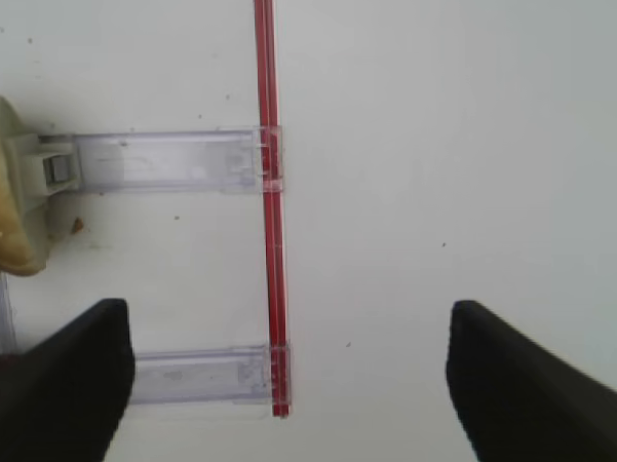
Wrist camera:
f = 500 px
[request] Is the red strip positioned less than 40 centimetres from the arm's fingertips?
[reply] Yes
